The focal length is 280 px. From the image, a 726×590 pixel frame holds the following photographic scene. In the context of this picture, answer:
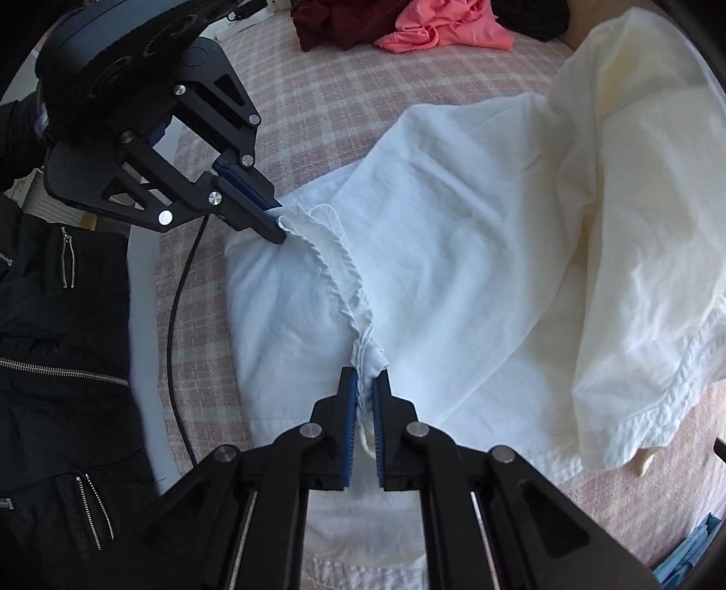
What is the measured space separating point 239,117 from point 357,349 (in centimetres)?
14.3

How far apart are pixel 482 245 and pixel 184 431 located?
0.263m

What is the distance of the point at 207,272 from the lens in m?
0.201

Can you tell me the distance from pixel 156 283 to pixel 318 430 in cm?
24.6

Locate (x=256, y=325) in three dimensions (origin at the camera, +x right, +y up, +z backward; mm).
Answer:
(-64, -12, -157)

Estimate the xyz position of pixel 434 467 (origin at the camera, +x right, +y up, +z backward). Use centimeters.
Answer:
(1.8, -4.1, -6.1)

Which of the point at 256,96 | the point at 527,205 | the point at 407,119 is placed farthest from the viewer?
the point at 256,96

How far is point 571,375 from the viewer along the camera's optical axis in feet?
0.404

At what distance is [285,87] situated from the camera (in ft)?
0.762

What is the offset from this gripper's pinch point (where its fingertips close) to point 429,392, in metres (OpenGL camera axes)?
(0.033, -0.009, -0.007)

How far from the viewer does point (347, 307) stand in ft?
0.466

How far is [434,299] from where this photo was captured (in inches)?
5.75

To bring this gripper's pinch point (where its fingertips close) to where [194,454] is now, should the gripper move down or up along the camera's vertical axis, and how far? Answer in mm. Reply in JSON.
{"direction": "down", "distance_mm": 89}

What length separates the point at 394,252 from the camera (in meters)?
0.158

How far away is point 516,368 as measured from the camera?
0.440 ft

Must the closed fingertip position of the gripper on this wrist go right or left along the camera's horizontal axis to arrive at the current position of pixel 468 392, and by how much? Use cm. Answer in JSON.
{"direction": "right", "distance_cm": 5.5}

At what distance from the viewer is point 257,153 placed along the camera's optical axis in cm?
21.5

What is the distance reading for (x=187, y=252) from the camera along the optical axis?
0.213 m

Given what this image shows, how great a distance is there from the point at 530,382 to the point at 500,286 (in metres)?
0.057

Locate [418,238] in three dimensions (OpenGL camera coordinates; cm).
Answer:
(3.2, 3.9, -15.8)

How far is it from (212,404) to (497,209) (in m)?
0.238

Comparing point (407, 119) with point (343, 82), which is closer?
point (407, 119)

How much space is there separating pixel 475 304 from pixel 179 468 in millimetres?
273

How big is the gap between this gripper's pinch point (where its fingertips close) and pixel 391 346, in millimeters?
22

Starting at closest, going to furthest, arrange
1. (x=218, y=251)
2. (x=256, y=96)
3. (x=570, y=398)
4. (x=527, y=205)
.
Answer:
1. (x=570, y=398)
2. (x=527, y=205)
3. (x=218, y=251)
4. (x=256, y=96)

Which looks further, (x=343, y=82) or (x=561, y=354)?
(x=343, y=82)

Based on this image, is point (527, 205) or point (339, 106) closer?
point (527, 205)
